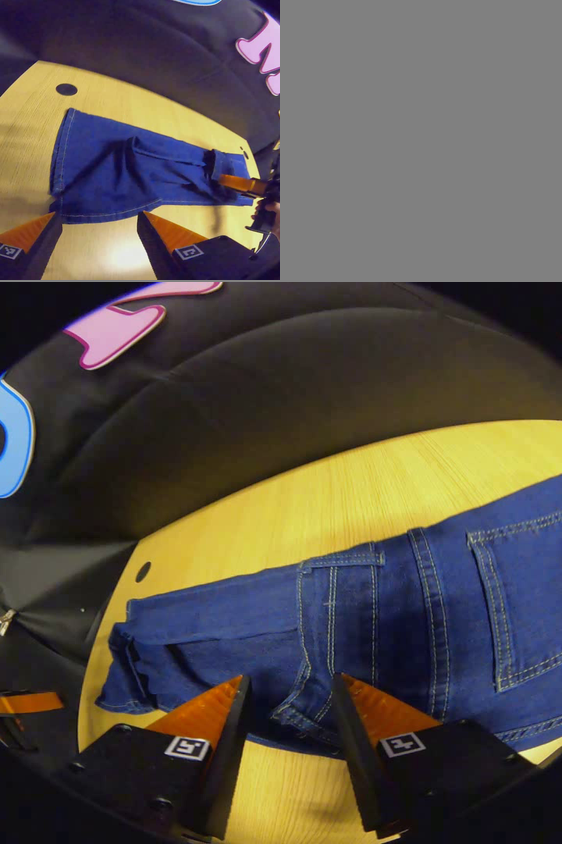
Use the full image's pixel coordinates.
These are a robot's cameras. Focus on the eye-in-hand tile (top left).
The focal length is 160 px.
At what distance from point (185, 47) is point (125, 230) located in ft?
1.487

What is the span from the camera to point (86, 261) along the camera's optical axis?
0.153 m

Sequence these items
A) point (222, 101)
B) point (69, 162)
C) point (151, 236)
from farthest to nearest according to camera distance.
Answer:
point (222, 101) > point (69, 162) > point (151, 236)

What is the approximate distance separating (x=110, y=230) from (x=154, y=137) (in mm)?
250

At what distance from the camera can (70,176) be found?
0.707 ft

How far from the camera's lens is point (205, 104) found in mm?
546

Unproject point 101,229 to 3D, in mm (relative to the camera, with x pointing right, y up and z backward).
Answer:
(-49, -154, -195)

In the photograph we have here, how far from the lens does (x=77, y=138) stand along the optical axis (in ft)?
0.870

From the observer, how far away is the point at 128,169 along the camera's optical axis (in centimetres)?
27.2

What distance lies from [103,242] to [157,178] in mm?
164

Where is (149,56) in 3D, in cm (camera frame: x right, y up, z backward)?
(3.8, 24.2, -35.6)

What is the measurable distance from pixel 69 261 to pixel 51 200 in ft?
0.368

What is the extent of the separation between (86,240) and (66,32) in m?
0.474

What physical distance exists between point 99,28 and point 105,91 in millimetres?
194

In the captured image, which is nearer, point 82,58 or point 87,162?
point 87,162

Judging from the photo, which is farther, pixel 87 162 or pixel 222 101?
pixel 222 101

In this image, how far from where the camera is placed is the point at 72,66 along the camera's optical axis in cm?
38.6

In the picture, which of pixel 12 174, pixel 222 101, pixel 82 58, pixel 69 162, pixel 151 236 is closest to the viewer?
pixel 151 236

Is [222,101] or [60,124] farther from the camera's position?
[222,101]

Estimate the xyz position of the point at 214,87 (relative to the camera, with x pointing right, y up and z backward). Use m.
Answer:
(0.253, 0.191, -0.448)

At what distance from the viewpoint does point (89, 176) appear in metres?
0.228

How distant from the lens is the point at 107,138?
301 mm

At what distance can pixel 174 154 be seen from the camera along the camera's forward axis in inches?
14.32
